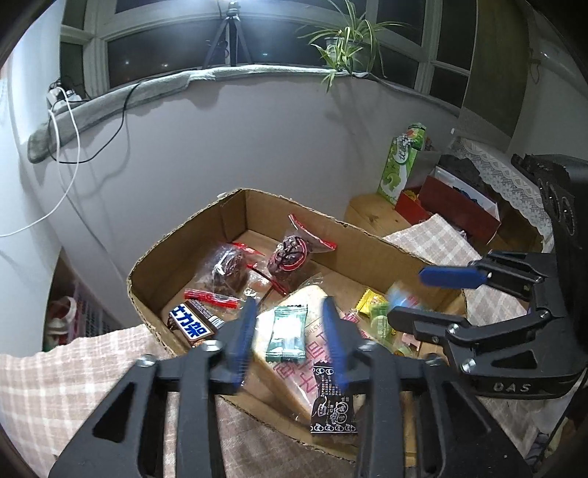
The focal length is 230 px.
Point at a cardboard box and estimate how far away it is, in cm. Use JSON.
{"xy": [254, 218], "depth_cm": 25.8}
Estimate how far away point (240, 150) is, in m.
0.490
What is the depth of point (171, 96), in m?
0.335
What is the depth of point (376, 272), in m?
0.210
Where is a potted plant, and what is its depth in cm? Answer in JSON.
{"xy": [352, 55], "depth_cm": 35.1}
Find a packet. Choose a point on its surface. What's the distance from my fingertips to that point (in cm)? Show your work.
Where the fingertips would meet: pixel (289, 303), depth ≈ 13.1 cm
Packet: pixel (286, 346), depth ≈ 13.3 cm
Forward = object depth - fingertip depth = 13.3 - 13.1 = 0.2 cm
Right of the fingertips ≈ -0.2 cm
Down from the fingertips ≈ 2.9 cm
Total distance = √(forward² + right² + down²) = √(0.2² + (-0.2)² + 2.9²) = 2.9 cm
